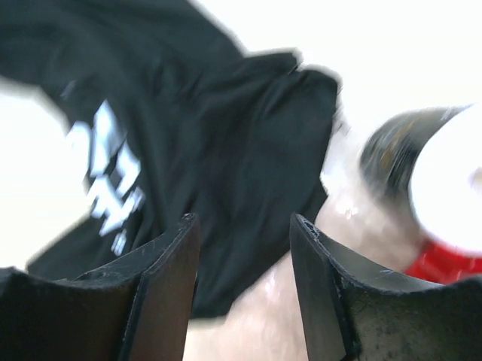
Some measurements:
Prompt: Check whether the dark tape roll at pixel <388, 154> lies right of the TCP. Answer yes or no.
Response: Yes

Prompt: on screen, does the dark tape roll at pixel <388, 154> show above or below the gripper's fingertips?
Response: Above

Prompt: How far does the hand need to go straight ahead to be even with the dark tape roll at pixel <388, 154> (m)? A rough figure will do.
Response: 0.09

